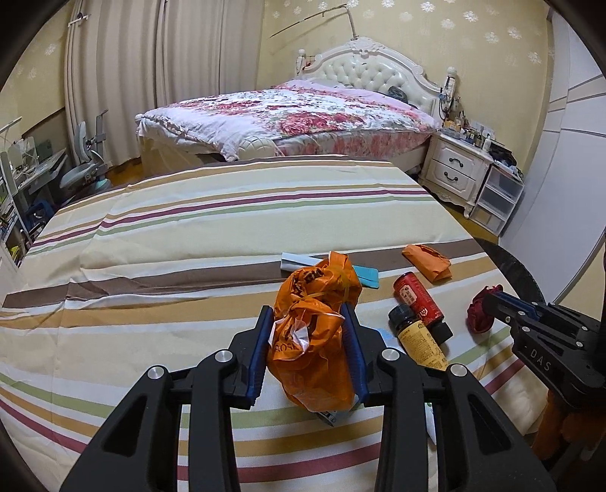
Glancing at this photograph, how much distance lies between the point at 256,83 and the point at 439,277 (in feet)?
11.22

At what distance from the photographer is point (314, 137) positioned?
0.66 metres

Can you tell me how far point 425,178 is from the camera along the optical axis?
1667mm

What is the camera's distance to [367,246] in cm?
25.1

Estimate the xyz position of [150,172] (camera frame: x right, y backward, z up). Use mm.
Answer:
(-1363, -1608, 721)

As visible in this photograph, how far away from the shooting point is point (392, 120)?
1.03m

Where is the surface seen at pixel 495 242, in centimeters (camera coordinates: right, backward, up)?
(150.0, -138.2, 9.7)

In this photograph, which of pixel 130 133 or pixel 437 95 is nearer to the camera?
pixel 437 95

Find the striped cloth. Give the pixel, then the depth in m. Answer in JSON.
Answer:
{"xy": [227, 227], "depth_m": 0.257}

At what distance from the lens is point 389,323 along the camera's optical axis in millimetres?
182

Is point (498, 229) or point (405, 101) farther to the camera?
point (405, 101)

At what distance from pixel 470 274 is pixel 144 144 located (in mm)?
2127

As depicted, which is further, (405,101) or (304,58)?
(304,58)

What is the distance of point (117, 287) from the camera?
178mm

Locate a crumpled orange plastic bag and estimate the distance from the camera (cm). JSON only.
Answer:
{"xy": [314, 333], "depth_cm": 9.3}

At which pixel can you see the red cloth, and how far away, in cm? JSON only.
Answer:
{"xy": [478, 314], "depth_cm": 16.5}

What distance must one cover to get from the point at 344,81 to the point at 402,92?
685 mm

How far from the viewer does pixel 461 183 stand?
145.5 centimetres

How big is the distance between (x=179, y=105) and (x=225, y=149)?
1.23m

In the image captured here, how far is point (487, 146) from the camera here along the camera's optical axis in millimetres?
1304
